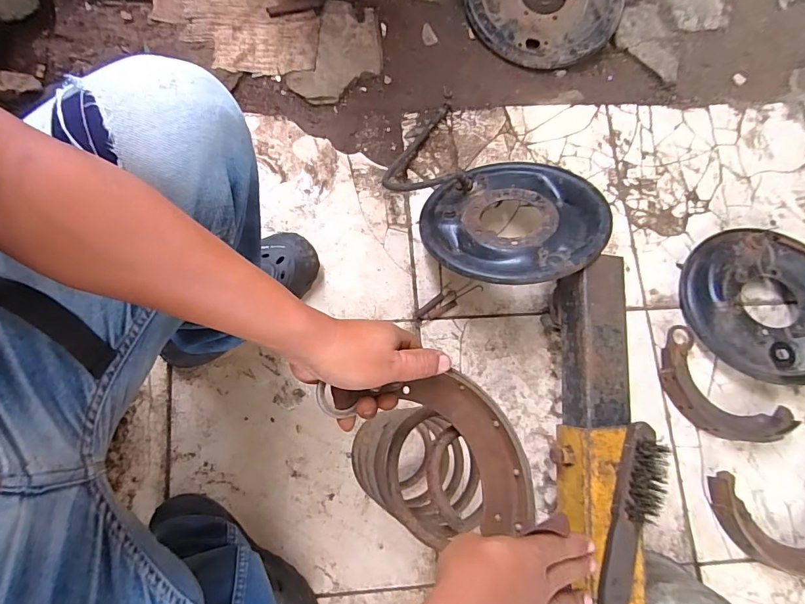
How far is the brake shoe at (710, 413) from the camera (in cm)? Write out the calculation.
Opposite edges: (667, 334), (789, 433)
Real size across the view ≈ 26.0 cm
Size in the image = √((789 − 667)² + (433 − 334)²) = 157 px
Focal length ≈ 430 px
Distance from the camera = focal length × real size ÷ size in the image = 430 × 26.0 ÷ 157 = 71.2 cm
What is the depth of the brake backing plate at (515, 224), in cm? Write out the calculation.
Opposite edges: (418, 223), (612, 223)
Real size across the view ≈ 30.0 cm
Size in the image = 612 − 418 = 194 px
Distance from the camera = focal length × real size ÷ size in the image = 430 × 30.0 ÷ 194 = 66.5 cm
